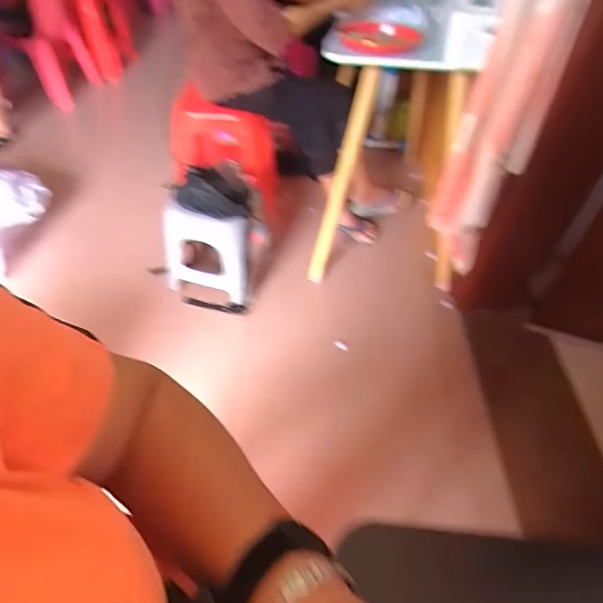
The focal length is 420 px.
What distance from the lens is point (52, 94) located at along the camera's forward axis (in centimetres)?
225.0

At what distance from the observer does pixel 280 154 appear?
187.4cm

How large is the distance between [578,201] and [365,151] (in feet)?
3.726

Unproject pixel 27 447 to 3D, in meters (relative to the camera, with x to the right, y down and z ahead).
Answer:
(-0.122, 0.065, 0.188)

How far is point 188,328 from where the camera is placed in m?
1.469

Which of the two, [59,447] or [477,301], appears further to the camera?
[477,301]

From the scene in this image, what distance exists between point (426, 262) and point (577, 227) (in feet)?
1.746

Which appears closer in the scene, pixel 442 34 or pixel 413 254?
pixel 442 34

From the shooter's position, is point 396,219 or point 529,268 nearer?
point 529,268

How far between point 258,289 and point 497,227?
2.563 feet

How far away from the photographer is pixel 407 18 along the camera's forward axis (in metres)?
1.330

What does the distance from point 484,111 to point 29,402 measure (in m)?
1.083

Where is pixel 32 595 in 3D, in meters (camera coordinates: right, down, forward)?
(-0.091, 0.100, 0.143)

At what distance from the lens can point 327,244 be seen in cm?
168.3

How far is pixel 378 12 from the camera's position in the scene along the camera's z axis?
1273mm

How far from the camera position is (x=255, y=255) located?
1.537 metres

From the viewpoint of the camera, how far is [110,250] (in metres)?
1.828

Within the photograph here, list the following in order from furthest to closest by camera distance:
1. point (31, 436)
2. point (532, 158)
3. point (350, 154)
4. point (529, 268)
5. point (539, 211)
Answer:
1. point (350, 154)
2. point (529, 268)
3. point (539, 211)
4. point (532, 158)
5. point (31, 436)

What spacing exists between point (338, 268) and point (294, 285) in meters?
0.207

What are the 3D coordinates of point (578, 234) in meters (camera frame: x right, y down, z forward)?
(0.759, -0.183, 1.155)

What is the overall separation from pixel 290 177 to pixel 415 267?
0.725 m

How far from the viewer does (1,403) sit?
0.564 ft

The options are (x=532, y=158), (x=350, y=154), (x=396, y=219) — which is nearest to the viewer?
(x=532, y=158)
